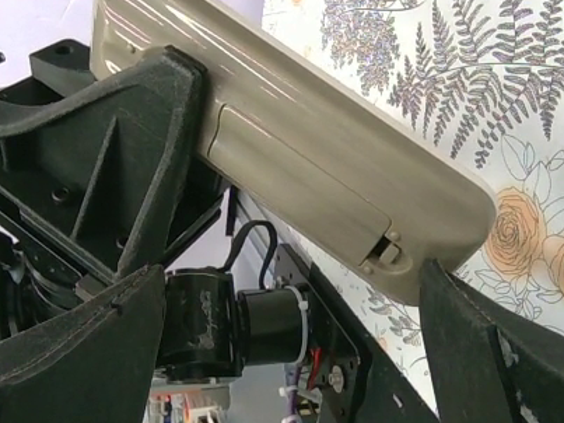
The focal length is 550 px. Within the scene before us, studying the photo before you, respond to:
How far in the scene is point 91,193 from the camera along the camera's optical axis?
18.0 cm

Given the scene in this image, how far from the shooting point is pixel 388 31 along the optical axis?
13.68 inches

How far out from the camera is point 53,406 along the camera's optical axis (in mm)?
83

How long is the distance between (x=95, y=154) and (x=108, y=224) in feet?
0.084

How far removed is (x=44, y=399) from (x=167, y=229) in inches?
4.17

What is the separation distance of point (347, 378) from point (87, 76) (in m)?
0.272

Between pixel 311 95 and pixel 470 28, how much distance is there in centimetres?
16.4

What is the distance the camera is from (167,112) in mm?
154

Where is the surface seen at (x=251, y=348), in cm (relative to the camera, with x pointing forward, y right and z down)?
(42.7, -2.4, 10.5)

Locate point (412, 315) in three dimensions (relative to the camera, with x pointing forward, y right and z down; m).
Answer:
(0.316, 0.075, 0.060)

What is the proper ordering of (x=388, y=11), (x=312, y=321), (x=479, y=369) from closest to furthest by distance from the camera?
(x=479, y=369) < (x=388, y=11) < (x=312, y=321)

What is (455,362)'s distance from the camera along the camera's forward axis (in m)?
0.115

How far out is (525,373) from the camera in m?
0.081

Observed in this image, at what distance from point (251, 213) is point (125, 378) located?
56.2 centimetres

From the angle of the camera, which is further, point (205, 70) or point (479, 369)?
point (205, 70)

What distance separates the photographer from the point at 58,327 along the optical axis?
0.101 metres

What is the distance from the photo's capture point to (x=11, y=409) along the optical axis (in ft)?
0.233

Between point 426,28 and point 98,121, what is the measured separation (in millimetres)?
208

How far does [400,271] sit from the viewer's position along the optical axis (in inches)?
5.88

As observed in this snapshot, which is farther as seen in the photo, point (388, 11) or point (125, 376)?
point (388, 11)

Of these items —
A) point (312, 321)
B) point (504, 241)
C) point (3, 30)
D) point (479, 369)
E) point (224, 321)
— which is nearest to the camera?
point (479, 369)

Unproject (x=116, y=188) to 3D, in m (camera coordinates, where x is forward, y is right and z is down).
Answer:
(0.183, -0.055, -0.008)

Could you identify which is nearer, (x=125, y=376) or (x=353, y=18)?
(x=125, y=376)
